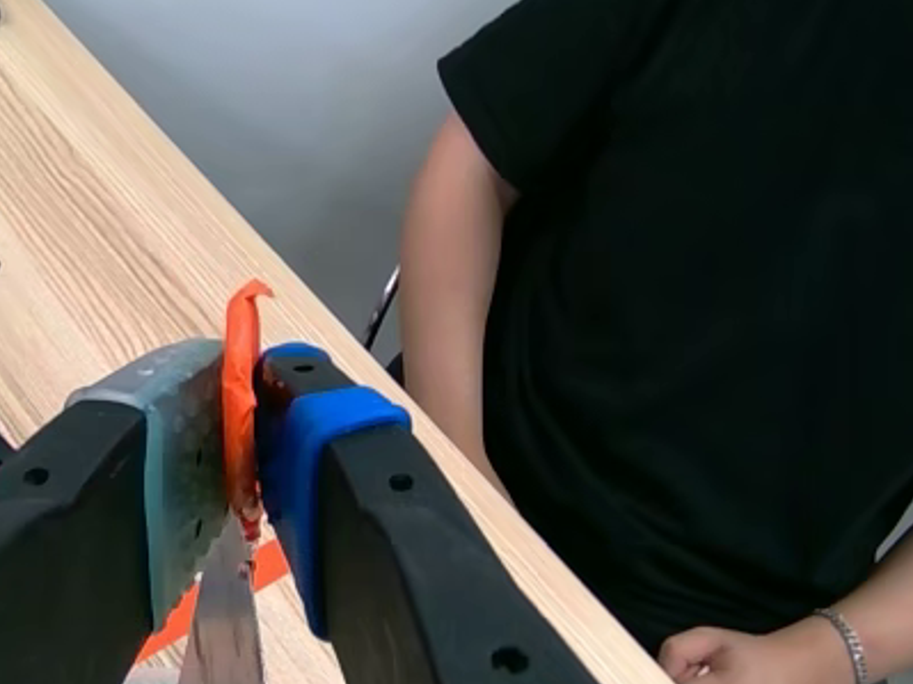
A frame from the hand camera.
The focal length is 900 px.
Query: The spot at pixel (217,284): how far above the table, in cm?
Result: 0.0cm
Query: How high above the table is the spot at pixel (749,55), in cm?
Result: 19.6cm
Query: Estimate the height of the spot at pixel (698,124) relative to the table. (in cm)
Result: 14.9cm
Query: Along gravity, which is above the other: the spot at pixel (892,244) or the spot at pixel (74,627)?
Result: The spot at pixel (74,627)
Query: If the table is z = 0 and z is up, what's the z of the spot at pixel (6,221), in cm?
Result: 0.0cm
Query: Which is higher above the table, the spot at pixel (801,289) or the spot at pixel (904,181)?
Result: The spot at pixel (904,181)
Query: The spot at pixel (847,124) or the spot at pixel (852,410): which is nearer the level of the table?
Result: The spot at pixel (852,410)
